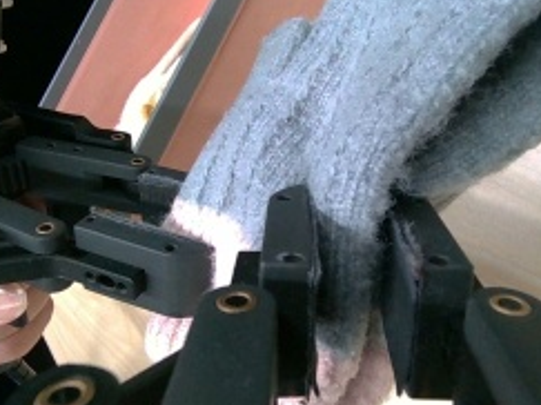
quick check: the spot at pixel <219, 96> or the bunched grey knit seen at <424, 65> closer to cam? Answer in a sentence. For the spot at pixel <219, 96> versus the bunched grey knit seen at <424, 65>, closer to the camera is the bunched grey knit seen at <424, 65>.
